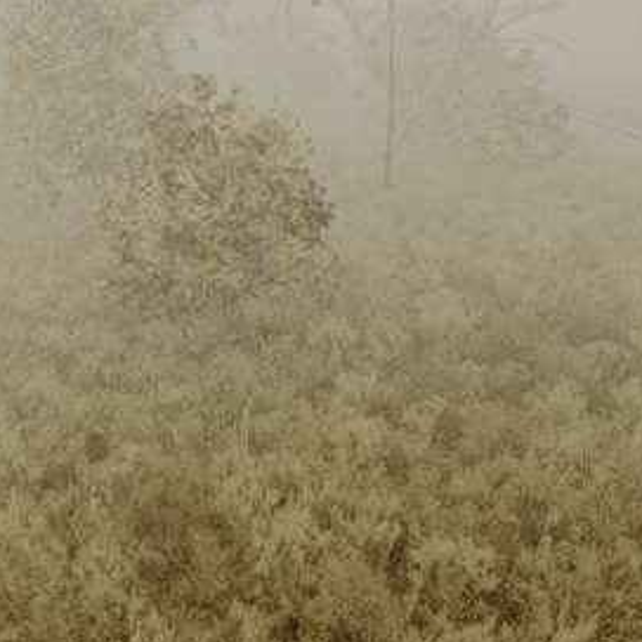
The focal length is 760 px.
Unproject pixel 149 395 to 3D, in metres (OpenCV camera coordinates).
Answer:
(-1.58, 0.69, 7.03)

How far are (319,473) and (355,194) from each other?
7.71 m

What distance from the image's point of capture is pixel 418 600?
15.9ft

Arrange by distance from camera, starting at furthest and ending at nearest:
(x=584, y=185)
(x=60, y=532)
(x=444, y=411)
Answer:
(x=584, y=185) > (x=444, y=411) > (x=60, y=532)

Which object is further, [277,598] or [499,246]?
[499,246]

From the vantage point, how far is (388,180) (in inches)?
526

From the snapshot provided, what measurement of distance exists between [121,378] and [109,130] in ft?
14.7

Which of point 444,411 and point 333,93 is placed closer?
point 444,411

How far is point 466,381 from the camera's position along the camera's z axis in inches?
284

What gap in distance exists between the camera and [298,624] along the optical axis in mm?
5012

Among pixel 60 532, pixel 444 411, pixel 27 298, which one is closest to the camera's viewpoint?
pixel 60 532

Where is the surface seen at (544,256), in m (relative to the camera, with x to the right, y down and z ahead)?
(3.12, -0.91, 10.49)

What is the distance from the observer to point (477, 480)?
228 inches

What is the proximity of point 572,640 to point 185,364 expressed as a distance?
421 cm

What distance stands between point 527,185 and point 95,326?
28.2 feet

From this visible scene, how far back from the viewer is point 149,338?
7.74m

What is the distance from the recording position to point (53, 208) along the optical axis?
11.8 meters

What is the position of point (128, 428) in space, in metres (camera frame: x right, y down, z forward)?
(-1.66, 0.93, 6.58)

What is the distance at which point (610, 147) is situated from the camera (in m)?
18.5

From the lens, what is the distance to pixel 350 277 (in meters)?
9.27

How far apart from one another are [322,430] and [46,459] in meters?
2.25

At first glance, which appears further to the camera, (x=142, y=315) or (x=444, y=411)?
(x=142, y=315)

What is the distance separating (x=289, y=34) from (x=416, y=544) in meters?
19.9
